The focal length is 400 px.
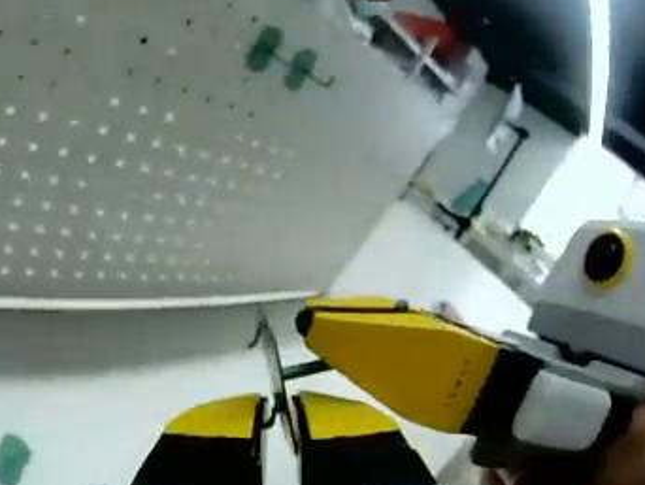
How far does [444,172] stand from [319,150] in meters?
5.071

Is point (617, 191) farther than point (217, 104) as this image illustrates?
Yes

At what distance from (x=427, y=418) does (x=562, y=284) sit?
0.111 metres

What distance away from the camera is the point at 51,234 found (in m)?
0.292

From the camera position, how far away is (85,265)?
1.117 ft

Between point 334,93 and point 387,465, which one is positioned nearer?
point 387,465

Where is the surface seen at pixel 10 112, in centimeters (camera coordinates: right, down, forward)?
(-21.4, -8.6, 20.4)

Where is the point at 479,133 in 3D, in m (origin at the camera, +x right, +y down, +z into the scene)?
(2.163, -1.420, 4.994)

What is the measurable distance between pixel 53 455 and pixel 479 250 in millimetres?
3553

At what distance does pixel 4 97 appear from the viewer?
0.636 feet

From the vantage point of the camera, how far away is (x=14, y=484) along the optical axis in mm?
185

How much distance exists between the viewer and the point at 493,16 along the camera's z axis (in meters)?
3.399

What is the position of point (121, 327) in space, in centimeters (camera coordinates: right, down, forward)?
(-21.4, 9.6, 38.9)

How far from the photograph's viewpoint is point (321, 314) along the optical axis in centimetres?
9.8

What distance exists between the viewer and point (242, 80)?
321mm

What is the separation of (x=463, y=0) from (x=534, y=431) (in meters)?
4.398

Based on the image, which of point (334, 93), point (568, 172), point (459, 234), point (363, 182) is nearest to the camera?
point (334, 93)

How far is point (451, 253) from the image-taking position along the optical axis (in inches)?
68.29

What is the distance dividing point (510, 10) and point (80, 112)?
4.060 m

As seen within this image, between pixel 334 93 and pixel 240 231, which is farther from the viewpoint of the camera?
pixel 240 231

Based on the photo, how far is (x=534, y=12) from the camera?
285.3 centimetres

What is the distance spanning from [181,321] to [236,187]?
0.596 ft

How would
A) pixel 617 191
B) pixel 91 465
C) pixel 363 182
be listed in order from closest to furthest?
pixel 91 465
pixel 363 182
pixel 617 191
